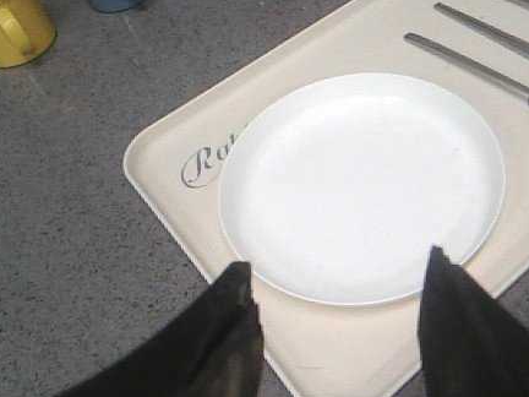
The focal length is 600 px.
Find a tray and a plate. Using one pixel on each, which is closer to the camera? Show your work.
Tray: at (342, 358), depth ≈ 33.1 cm
Plate: at (364, 169), depth ≈ 40.6 cm
Depths: 33.1 < 40.6
Closer to the camera: tray
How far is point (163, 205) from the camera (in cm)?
41.4
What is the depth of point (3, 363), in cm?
35.9
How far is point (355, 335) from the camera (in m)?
0.34
